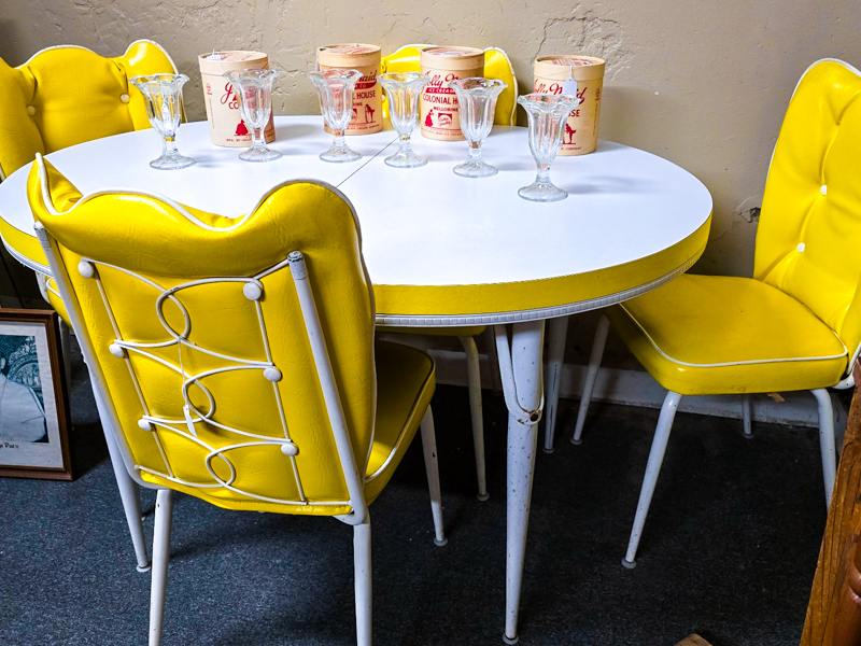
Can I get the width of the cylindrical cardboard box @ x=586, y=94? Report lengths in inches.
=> 4.7
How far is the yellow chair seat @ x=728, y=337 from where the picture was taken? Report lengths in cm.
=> 198.7
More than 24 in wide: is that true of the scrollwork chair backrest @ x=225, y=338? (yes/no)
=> No.
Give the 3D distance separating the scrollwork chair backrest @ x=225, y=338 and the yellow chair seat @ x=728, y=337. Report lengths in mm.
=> 925
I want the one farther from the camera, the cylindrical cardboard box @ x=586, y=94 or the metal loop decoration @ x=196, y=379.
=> cylindrical cardboard box
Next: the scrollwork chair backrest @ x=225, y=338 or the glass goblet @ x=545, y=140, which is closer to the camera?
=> scrollwork chair backrest
